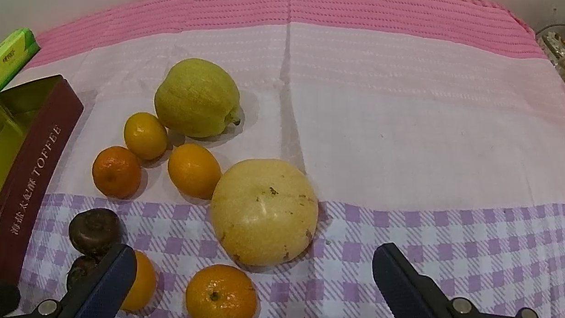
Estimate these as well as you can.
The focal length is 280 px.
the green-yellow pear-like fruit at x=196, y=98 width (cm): 6.2
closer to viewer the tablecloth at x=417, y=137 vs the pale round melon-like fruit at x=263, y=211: pale round melon-like fruit
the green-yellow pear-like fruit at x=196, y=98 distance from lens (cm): 18.2
